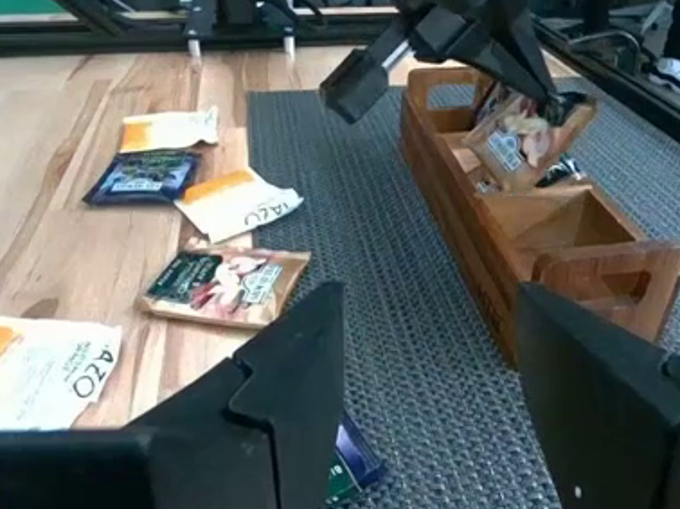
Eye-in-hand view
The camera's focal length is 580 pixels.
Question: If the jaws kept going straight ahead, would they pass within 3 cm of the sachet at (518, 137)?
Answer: no

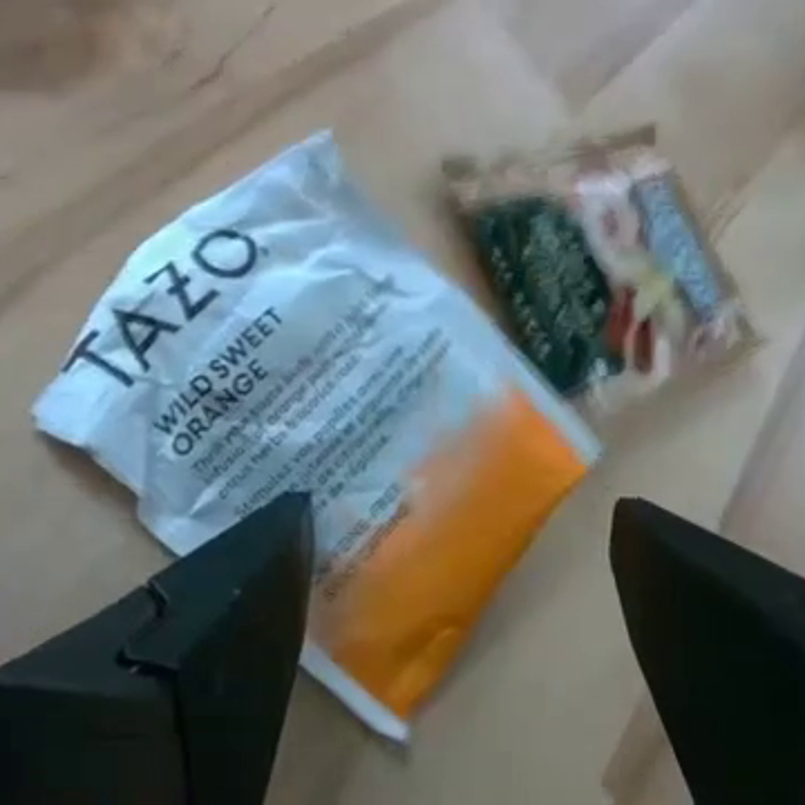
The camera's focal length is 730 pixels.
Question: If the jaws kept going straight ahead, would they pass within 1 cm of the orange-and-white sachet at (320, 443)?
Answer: no

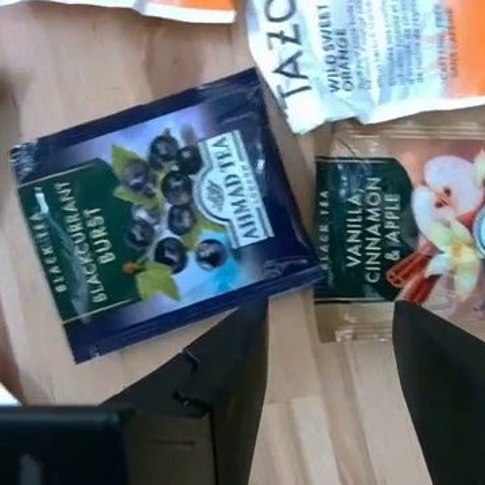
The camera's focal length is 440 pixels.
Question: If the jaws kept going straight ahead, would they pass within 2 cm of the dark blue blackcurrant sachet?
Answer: no

